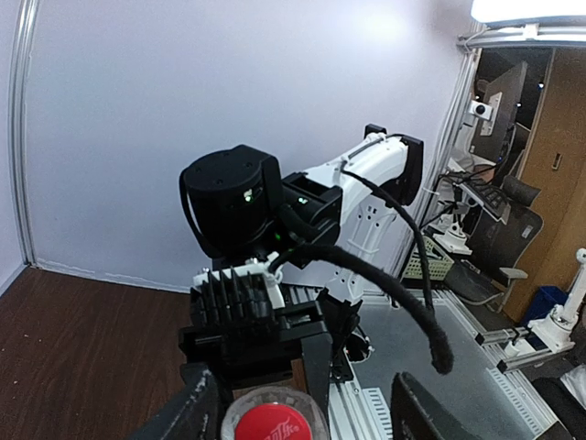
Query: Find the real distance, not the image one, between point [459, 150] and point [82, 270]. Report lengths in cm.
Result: ~99.8 cm
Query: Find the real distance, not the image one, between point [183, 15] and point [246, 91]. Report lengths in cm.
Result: ~21.4 cm
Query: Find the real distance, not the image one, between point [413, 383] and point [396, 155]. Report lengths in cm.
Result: ~36.9 cm
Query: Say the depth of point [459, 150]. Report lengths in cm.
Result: ~69.7 cm
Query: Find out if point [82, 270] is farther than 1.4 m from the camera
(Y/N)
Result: N
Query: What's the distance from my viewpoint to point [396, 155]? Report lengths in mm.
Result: ~404 mm
